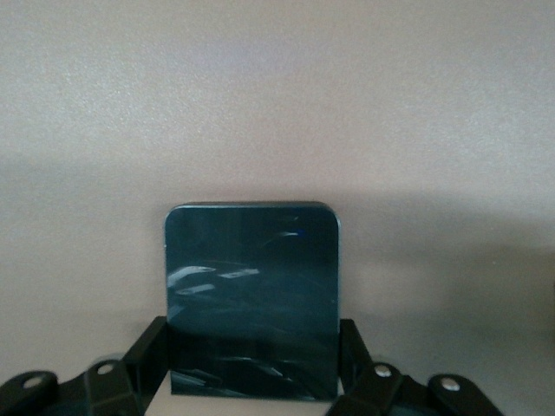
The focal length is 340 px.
Operator: What's the range from the camera to point column 417, row 198?
Robot: 6.0 inches
Operator: How far is point column 316, row 387 from me, looking through this camera?
Robot: 5.5 inches
Operator: Is it the black phone at column 252, row 276 or point column 456, row 339 that's farther from the camera?
Robot: point column 456, row 339
Operator: Roughly how far is point column 312, row 126 from the black phone at column 252, row 276 in the actual scene?
Robot: 2.7 inches
Operator: how far apart point column 456, row 339 and point column 316, row 387
Robot: 3.0 inches
Operator: Work out how far point column 312, row 126 is from the camera's viewpoint.
Robot: 5.8 inches
